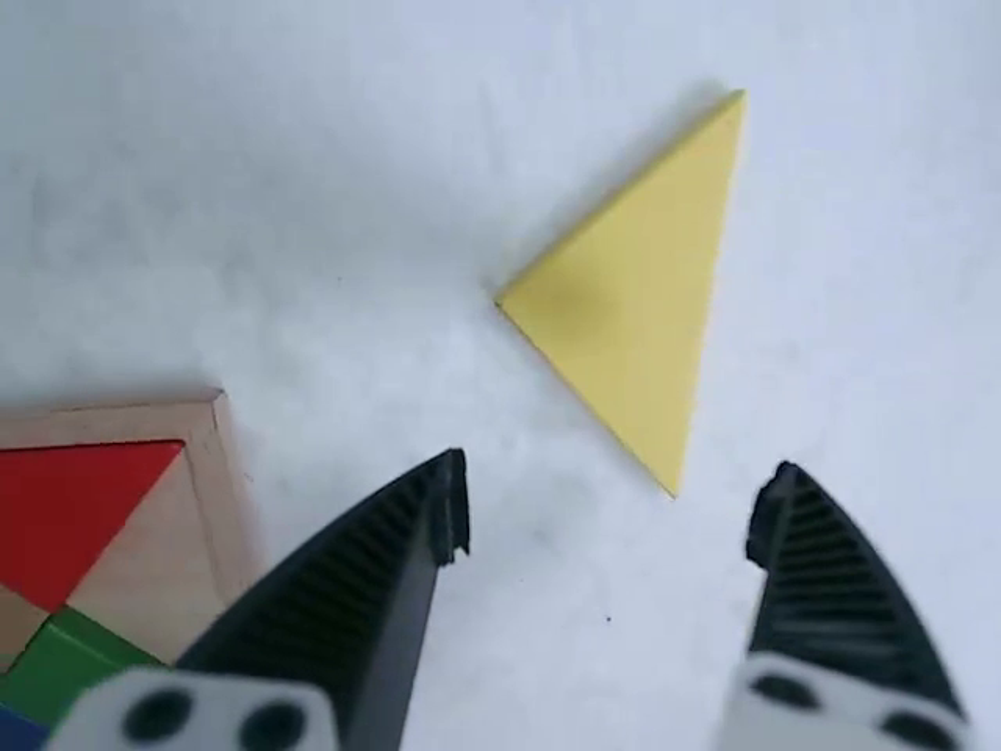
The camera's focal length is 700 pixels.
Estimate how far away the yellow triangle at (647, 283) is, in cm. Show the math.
Actual span ≈ 4.2 cm
Opposite edges: (535, 264), (711, 294)
Span in pixels = √((711 − 535)² + (294 − 264)²) = 179 px
Distance = focal length × actual span ÷ span in pixels = 700 × 4.2 ÷ 179 = 16.4 cm
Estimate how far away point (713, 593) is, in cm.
20.0
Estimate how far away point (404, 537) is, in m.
0.107
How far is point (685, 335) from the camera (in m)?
0.171
